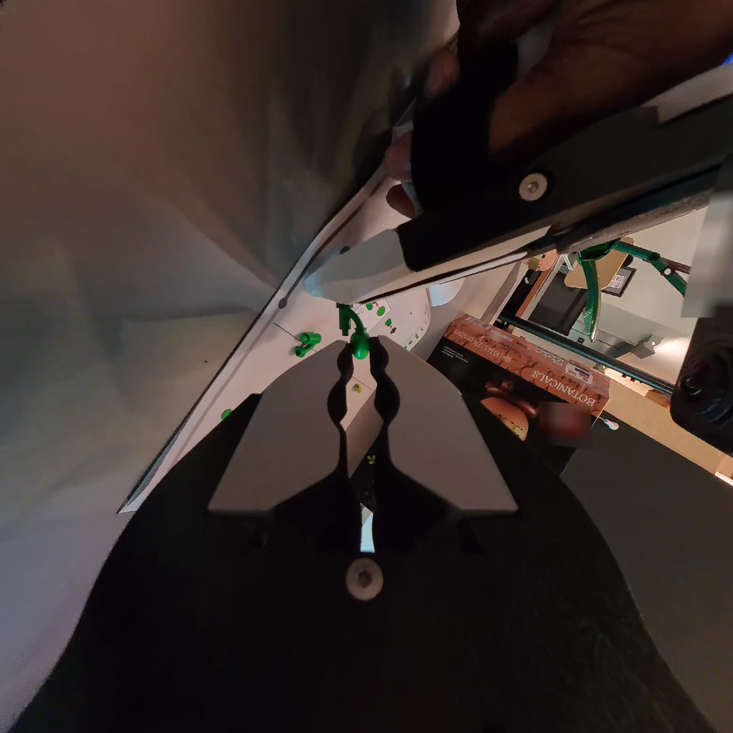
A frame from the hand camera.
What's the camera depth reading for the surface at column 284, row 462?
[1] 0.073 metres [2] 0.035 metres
1
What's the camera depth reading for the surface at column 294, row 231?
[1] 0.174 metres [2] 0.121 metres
2
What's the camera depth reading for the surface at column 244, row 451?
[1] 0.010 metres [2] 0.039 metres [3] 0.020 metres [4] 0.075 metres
4
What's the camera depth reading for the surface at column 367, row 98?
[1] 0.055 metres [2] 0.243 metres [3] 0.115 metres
3
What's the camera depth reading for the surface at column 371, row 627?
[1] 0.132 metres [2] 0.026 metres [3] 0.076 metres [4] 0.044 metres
4
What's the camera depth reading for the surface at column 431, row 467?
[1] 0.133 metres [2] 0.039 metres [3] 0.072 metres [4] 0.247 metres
3
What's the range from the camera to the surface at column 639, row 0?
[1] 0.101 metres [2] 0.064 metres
2
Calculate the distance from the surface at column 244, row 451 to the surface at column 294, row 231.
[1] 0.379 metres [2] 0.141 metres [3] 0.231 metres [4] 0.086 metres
4
